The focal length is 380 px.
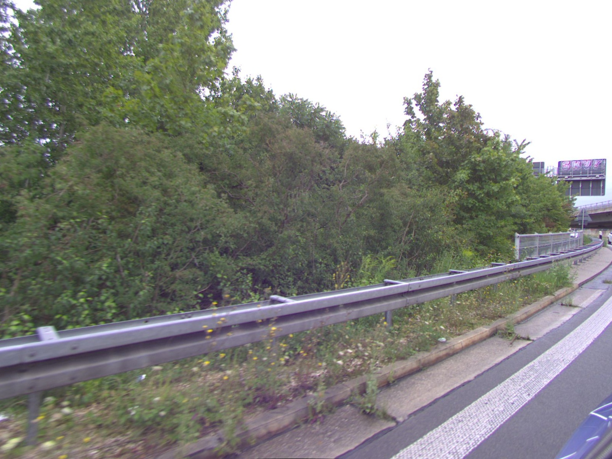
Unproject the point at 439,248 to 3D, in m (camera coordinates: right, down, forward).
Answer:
(4.02, 0.55, 11.57)

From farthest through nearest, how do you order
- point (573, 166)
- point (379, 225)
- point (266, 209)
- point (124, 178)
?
1. point (573, 166)
2. point (379, 225)
3. point (266, 209)
4. point (124, 178)

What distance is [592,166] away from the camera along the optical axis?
45.4 metres

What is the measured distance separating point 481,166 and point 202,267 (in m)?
11.2

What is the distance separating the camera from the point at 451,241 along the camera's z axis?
38.6 ft

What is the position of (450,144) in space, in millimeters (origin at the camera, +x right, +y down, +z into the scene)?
(6488, -3665, 17212)

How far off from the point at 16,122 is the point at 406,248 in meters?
10.5

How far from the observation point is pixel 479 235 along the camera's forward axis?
13.2 m

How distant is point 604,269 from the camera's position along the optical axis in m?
13.1

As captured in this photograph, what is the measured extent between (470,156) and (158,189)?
14.1m

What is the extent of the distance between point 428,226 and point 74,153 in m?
8.25

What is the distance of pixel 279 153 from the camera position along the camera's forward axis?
662 cm

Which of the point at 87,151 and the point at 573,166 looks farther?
the point at 573,166

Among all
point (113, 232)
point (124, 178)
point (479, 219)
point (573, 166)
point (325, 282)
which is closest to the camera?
point (124, 178)

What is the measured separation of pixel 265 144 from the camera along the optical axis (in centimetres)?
765

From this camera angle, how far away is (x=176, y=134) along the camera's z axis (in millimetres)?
7960

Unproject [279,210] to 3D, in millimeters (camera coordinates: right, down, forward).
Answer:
(-563, -375, 7892)

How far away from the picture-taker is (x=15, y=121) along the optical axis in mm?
9584

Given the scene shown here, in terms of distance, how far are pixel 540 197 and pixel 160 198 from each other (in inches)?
1097

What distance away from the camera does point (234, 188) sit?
326 inches

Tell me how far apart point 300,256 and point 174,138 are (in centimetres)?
347

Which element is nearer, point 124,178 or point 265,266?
point 124,178
